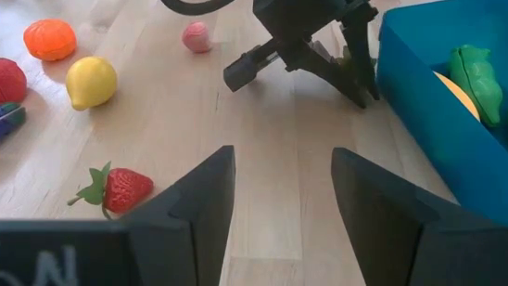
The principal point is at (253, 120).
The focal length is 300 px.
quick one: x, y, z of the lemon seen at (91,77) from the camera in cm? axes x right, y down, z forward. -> (-14.8, -3.6, 27.6)
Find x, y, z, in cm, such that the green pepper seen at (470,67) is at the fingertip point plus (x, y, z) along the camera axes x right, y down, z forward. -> (17.4, -6.1, 14.4)
